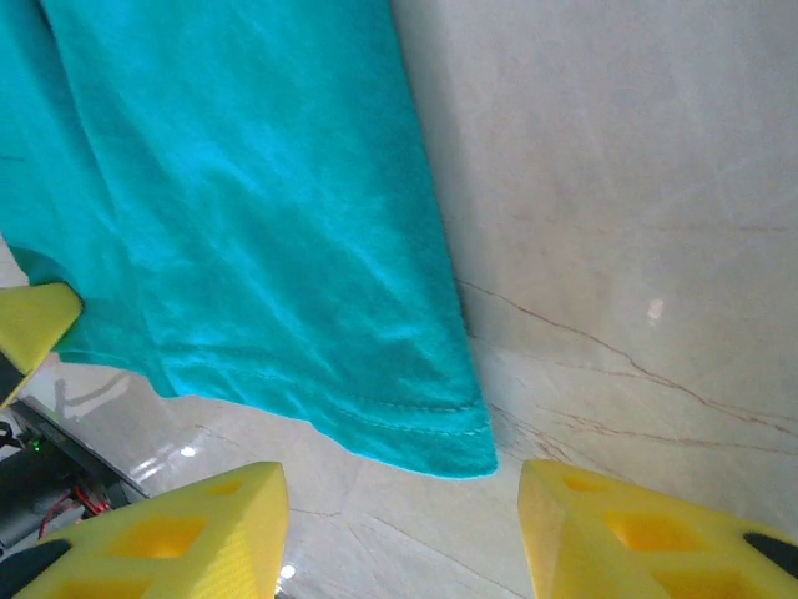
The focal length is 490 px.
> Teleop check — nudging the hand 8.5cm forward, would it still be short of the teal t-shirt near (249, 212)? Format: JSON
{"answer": false}
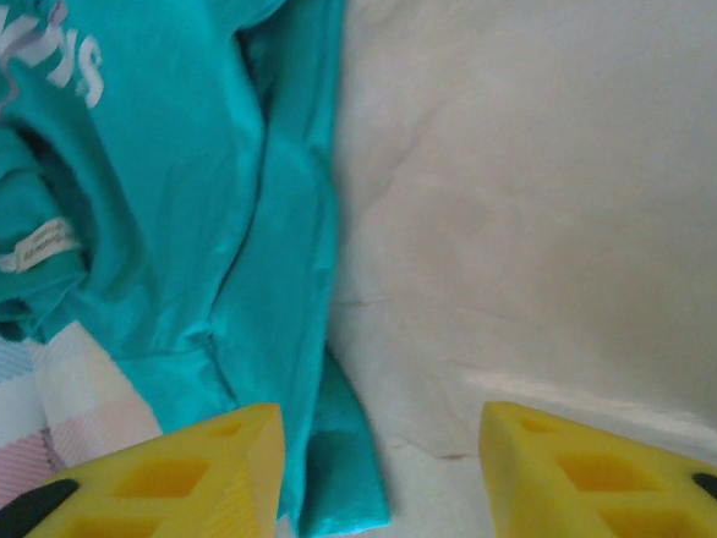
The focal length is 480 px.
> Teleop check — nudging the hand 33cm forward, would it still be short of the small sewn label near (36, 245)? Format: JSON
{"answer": false}
